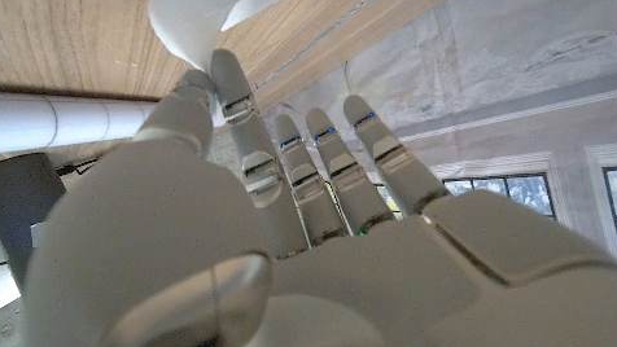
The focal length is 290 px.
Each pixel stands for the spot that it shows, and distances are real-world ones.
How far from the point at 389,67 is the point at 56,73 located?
56.6cm

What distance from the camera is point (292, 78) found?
60.7cm

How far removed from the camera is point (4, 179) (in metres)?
0.325

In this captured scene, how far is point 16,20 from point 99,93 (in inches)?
5.25

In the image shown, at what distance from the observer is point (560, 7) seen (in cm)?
40.4

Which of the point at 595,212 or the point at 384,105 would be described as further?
the point at 384,105

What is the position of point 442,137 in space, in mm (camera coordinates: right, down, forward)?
(261, -65, 579)

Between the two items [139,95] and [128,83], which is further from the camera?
[139,95]

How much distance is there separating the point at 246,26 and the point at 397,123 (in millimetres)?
465

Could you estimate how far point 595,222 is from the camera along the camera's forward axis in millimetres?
454

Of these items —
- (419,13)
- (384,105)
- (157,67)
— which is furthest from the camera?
(384,105)

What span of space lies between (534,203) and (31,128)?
25.53 inches

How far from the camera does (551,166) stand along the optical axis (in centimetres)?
46.6

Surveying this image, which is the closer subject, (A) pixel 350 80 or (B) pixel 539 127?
(B) pixel 539 127

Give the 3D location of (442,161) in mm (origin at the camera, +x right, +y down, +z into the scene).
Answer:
(267, -23, 594)

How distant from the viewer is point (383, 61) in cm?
62.1

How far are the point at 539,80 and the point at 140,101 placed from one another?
0.544m

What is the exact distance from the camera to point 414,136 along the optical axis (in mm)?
623

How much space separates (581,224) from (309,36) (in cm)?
48.8

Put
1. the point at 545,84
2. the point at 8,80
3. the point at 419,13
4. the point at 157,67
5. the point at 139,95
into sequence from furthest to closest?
the point at 419,13 → the point at 545,84 → the point at 139,95 → the point at 157,67 → the point at 8,80

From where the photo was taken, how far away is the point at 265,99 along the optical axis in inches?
28.53

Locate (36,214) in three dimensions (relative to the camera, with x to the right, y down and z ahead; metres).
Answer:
(-0.332, 0.046, 0.335)

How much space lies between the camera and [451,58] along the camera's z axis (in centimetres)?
52.1
